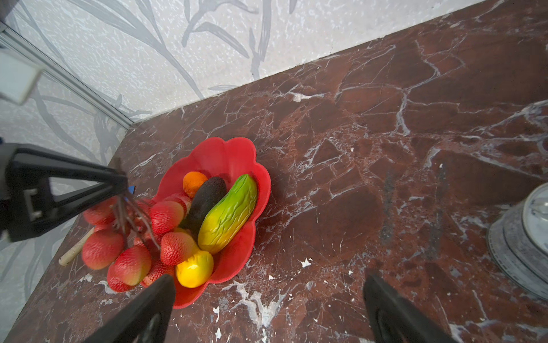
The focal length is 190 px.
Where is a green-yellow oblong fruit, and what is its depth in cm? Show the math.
Position in the image: (227, 217)
Edge pixels: (216, 204), (242, 226)
Size in the image = sqrt((242 - 216)^2 + (226 - 204)^2) = 34 px
Real size: about 4.8 cm
Distance from the camera = focal length * real size / size in the image = 190 * 4.8 / 34 = 26.8 cm
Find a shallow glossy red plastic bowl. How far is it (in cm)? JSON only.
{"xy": [221, 159], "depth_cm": 36.7}
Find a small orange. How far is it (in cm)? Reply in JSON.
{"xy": [195, 179], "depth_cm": 35.2}
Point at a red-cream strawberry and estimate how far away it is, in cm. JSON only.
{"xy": [132, 265], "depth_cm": 21.7}
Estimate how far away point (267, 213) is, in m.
0.301
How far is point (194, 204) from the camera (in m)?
0.313
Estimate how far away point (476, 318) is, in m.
0.166
